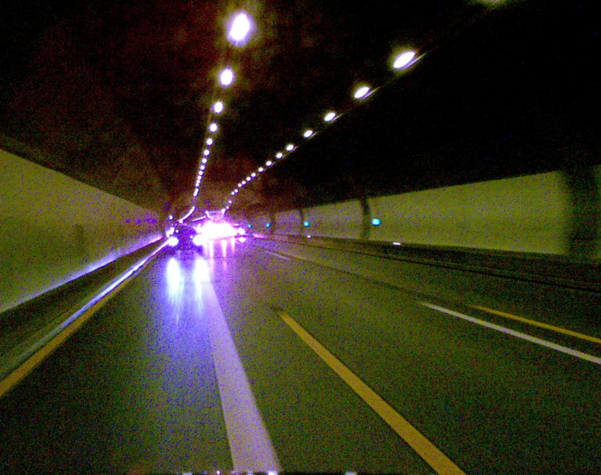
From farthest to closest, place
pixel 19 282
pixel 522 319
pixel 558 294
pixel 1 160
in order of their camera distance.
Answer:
pixel 558 294 > pixel 522 319 > pixel 19 282 > pixel 1 160

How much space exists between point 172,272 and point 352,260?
9.91m

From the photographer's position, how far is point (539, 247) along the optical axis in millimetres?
20636

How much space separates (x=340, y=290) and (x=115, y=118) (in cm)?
843

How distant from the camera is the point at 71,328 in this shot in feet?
24.6

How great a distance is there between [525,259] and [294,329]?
48.8 ft

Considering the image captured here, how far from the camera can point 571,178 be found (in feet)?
61.5

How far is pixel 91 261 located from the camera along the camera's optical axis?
51.1ft

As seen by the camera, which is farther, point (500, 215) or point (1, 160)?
point (500, 215)

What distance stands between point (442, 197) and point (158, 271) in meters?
15.6

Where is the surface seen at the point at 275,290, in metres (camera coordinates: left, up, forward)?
(0.88, -1.50, 14.15)

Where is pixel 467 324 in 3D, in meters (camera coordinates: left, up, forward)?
(-2.85, -1.58, 9.86)

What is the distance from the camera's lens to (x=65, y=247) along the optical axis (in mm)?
12721

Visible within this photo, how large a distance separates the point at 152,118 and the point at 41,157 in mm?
8515

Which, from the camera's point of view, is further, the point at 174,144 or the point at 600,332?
the point at 174,144

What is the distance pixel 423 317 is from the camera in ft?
34.2

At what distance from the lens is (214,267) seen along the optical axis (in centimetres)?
2138

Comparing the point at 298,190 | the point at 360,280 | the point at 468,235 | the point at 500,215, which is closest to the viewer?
the point at 360,280

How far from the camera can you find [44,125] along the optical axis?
30.7ft

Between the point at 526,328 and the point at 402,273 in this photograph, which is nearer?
the point at 526,328

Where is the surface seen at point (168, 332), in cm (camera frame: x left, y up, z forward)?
(214, -151, 746)

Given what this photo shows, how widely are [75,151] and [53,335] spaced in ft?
23.7

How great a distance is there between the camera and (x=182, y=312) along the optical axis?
1013 centimetres
